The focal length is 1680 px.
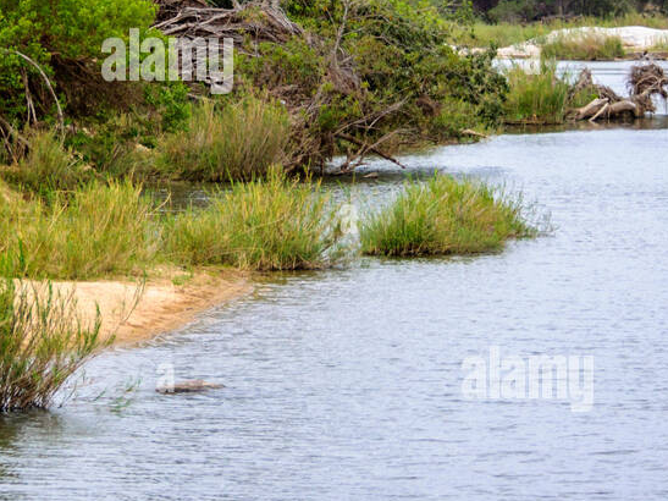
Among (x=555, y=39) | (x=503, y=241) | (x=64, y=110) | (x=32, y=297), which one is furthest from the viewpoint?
(x=555, y=39)

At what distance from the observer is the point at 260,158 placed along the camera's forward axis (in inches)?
946

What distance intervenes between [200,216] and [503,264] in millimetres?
3157

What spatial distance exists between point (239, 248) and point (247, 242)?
0.35 ft

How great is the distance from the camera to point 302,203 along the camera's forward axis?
17.4 m

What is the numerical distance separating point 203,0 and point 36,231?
14.5m

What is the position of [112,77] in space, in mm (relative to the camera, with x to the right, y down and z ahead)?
(-3016, -2357, 22730)

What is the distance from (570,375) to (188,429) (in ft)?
10.6

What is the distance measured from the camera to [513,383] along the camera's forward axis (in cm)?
1198

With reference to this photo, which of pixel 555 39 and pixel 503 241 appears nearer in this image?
pixel 503 241

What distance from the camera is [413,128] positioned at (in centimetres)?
2799

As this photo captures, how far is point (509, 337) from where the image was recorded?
44.3ft

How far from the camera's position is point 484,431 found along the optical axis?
1061 centimetres

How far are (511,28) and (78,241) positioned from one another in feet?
211

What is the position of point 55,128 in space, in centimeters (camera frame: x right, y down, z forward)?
(-367, -159, 2191)

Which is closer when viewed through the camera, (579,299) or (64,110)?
(579,299)

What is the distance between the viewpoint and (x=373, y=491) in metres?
9.18

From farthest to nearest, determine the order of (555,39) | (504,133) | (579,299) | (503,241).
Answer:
(555,39)
(504,133)
(503,241)
(579,299)

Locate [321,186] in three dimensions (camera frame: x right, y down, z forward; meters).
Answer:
(-0.17, -0.90, 23.79)

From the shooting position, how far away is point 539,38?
230ft

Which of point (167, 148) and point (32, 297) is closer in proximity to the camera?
point (32, 297)

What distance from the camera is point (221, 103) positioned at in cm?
2514

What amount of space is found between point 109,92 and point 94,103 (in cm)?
27
